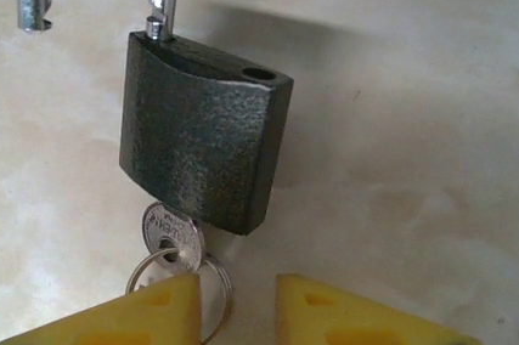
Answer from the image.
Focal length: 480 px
### To push the small silver key near <167, 228> off the nearer of the photo's left and right edges, which side of it do I poke, left or right?
a. right b. left
a.

### To centre the small silver key near <167, 228> in the shot, which way should the camera pan, left or right?
a. right b. left
b.

